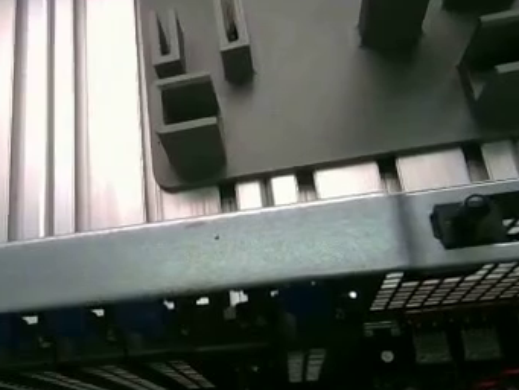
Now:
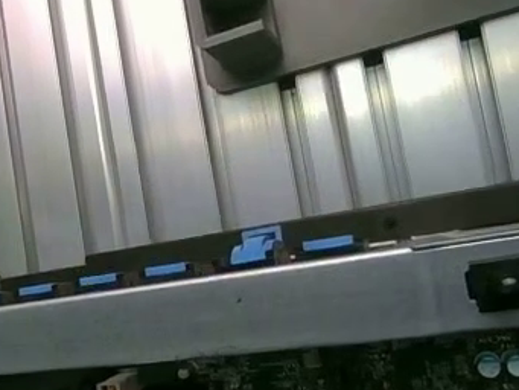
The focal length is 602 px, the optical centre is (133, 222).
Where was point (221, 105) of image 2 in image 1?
[163, 201]
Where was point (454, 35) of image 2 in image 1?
[374, 166]
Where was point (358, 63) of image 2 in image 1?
[292, 179]
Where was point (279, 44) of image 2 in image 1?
[223, 151]
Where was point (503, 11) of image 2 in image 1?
[414, 149]
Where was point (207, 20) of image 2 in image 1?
[165, 112]
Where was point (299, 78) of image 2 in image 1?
[238, 186]
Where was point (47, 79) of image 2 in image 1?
out of view
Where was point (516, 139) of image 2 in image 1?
hidden
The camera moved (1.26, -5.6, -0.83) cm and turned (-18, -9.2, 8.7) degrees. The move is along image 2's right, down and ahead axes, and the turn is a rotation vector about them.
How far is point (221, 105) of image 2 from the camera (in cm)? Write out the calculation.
Match in image 1: (163, 201)
Lens distortion: small
Without the rotation = (163, 201) rotated by (18, 9.2, -8.7) degrees = (248, -12)
Parallax in y = -12 − 105 = -117 px
Pixels from centre = -12 − 222 = -234 px
Depth = (focal length × move down − pixels from centre × move ahead) ÷ parallax = (602 × (-5.6) − (-234) × (-0.83)) ÷ (-117) = (-3371.2 − 194.22) ÷ (-117) = -3565.42 ÷ (-117) = 30.5 cm
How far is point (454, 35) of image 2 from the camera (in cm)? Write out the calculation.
Match in image 1: (374, 166)
Lens distortion: small
Without the rotation = (374, 166) rotated by (18, 9.2, -8.7) degrees = (497, -105)
Parallax in y = -105 − 35 = -140 px
Pixels from centre = -105 − 222 = -327 px
Depth = (focal length × move down − pixels from centre × move ahead) ÷ parallax = (602 × (-5.6) − (-327) × (-0.83)) ÷ (-140) = (-3371.2 − 271.41) ÷ (-140) = -3642.61 ÷ (-140) = 26.0 cm
